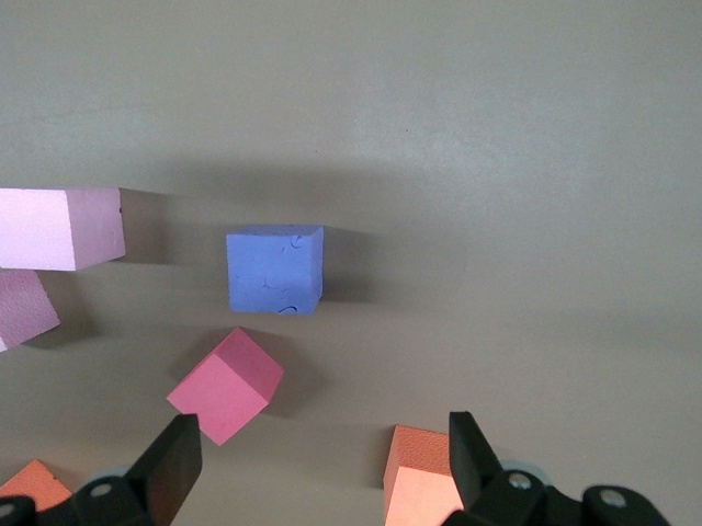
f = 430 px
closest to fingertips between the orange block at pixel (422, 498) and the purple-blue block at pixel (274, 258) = The purple-blue block
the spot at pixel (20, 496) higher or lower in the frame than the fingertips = Lower
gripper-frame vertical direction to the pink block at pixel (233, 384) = Down
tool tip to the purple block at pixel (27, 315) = 33.1cm
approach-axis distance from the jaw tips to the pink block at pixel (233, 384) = 16.1cm
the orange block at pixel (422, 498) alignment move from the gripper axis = Right 6.9cm / down 15.0cm
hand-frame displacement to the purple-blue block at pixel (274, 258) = Left 4.4cm / up 4.8cm / forward 14.9cm
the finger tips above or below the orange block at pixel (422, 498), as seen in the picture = Above
